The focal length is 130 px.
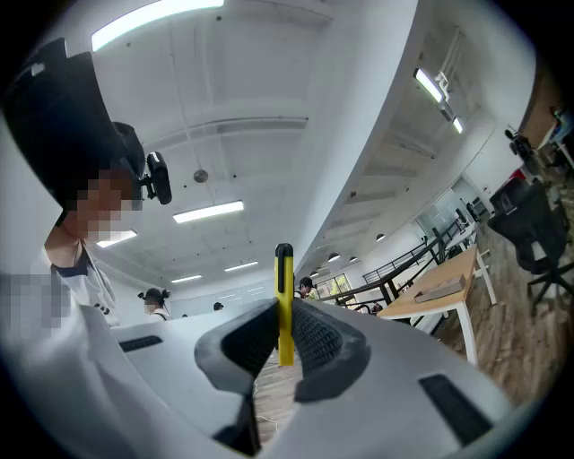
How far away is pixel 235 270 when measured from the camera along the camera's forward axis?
18.934ft

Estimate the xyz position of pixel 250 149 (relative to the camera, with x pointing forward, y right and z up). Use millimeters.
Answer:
(2184, -626, 1468)

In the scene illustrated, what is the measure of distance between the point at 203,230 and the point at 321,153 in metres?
3.708

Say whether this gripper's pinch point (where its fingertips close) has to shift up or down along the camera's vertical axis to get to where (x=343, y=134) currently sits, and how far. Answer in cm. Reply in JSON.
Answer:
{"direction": "up", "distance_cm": 116.9}

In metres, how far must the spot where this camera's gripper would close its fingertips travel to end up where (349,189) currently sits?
1.853

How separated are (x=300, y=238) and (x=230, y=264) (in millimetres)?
3866

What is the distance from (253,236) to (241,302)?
2953 millimetres

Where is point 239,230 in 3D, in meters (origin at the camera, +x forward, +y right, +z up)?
(4.291, -1.518, -0.005)

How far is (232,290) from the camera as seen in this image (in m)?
5.463

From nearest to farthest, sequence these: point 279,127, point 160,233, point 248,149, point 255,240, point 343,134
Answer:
point 343,134
point 279,127
point 248,149
point 160,233
point 255,240

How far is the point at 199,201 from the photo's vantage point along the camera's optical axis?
108.74 inches

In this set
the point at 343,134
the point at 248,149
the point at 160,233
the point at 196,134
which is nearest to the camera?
the point at 343,134

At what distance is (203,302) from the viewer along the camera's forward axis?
4875mm

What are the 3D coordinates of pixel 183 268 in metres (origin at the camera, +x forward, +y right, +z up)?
(4.895, -4.372, -1.622)

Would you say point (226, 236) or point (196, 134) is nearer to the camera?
point (196, 134)

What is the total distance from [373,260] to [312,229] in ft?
25.852

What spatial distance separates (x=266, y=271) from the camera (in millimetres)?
6203

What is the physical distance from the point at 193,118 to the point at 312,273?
26.760ft

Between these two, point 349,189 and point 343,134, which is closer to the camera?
point 343,134

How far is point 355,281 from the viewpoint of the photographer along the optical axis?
331.93 inches

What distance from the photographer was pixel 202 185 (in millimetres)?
2452

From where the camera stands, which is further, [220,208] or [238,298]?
[238,298]

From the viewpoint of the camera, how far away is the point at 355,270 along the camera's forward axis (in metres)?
8.944

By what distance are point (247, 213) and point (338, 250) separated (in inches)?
237.60

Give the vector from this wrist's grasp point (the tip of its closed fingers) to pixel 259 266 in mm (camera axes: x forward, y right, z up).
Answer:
(6090, -1209, -1646)

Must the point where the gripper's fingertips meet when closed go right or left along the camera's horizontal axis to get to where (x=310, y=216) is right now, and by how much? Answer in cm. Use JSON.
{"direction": "right", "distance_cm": 51.1}

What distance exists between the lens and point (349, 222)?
235.97 inches
